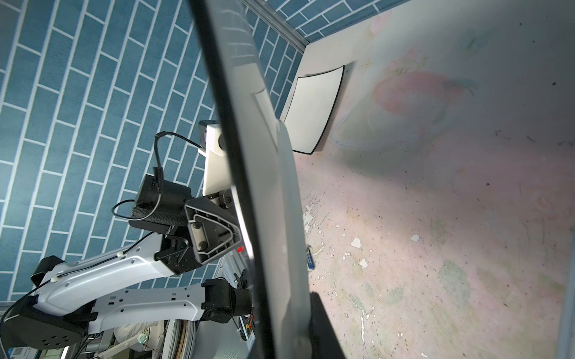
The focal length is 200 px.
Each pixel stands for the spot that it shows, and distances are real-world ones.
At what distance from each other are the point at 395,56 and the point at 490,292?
0.40m

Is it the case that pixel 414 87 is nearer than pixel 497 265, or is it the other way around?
pixel 497 265

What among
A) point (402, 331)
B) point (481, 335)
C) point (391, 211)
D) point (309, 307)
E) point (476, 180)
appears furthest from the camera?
point (391, 211)

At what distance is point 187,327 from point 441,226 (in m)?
0.95

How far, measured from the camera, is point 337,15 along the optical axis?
22.36 inches

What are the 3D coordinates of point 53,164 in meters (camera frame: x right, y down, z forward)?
(-0.616, -0.058, 0.521)

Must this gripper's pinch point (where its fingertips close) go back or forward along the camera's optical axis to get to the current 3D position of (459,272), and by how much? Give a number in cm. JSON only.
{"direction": "forward", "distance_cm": 15.7}

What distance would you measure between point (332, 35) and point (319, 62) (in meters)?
0.08

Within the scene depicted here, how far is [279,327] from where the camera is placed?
62 millimetres

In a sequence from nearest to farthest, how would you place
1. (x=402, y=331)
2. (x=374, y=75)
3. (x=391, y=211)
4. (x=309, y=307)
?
(x=309, y=307) < (x=402, y=331) < (x=391, y=211) < (x=374, y=75)

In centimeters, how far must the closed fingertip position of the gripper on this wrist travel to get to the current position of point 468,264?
26.7

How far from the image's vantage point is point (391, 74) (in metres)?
0.40

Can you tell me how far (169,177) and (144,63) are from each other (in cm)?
30.8

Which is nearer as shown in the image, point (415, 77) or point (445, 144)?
point (445, 144)

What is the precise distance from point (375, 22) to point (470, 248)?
487 millimetres

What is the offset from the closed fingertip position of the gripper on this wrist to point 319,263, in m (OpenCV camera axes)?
(0.058, 0.099, 0.334)

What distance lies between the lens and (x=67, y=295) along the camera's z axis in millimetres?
289

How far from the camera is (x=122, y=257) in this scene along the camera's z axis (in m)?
0.30

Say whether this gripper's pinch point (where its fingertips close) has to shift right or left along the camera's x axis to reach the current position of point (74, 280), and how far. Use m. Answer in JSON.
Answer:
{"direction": "left", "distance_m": 0.310}

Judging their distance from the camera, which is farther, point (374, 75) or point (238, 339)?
point (238, 339)

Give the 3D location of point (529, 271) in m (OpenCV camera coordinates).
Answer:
(0.245, 0.080, 0.209)

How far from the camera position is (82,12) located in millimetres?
479

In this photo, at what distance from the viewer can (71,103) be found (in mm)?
508

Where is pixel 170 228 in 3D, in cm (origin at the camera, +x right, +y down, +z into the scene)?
(-17.2, 5.3, 28.4)

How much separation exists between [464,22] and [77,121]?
854 mm

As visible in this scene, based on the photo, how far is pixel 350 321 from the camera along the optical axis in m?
0.34

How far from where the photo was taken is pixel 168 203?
259 mm
